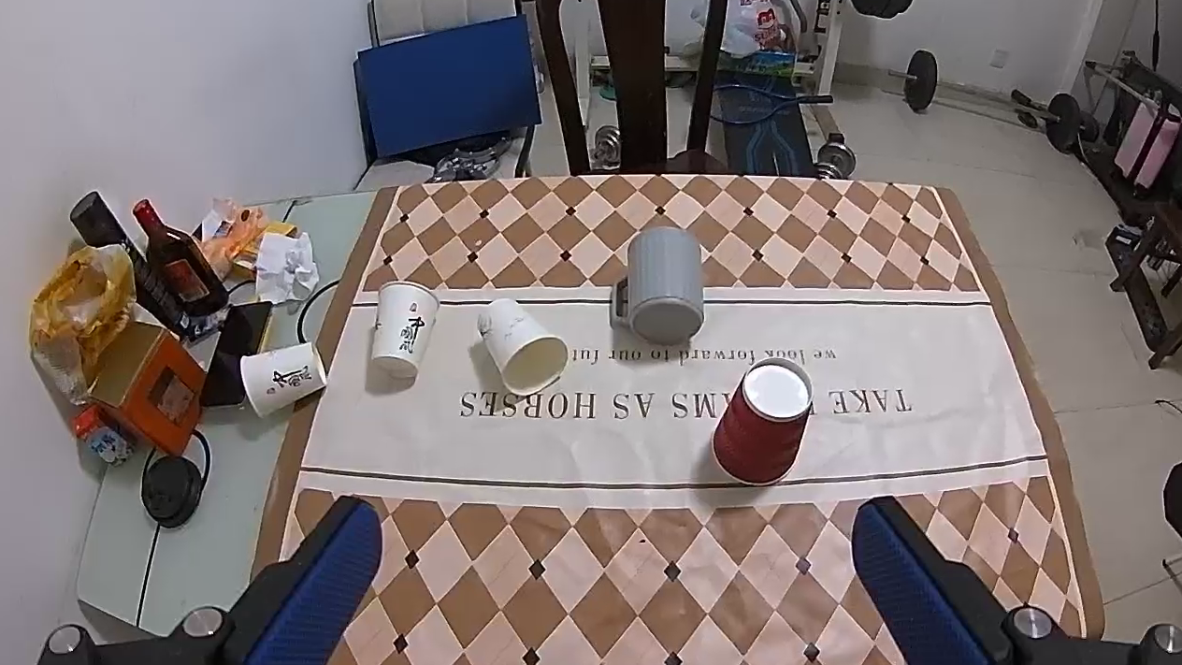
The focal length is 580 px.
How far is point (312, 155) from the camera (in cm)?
108.7
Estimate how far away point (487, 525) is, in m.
0.507
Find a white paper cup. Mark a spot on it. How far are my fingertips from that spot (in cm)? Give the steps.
Where the fingertips would meet: pixel (612, 482), depth: about 13.1 cm
White paper cup: pixel (527, 354), depth: about 56.9 cm
Ahead = object depth - fingertip depth = 56.9 - 13.1 = 43.8 cm
Right of the fingertips: about -8.5 cm
Down from the fingertips: about -1.3 cm
Distance = sqrt(ahead^2 + right^2 + down^2) = sqrt(43.8^2 + (-8.5)^2 + (-1.3)^2) = 44.6 cm
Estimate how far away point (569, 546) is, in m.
0.493
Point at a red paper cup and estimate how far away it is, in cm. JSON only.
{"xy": [756, 439], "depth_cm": 47.5}
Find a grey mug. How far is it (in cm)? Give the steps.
Location: (657, 299)
Edges: (657, 226), (657, 342)
Apparent size = 342 - 226 = 116 px
True size: about 12.5 cm
Distance = focal length * true size / apparent size = 580 * 12.5 / 116 = 62.5 cm
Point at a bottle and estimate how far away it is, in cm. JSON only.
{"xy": [175, 257], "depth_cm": 59.4}
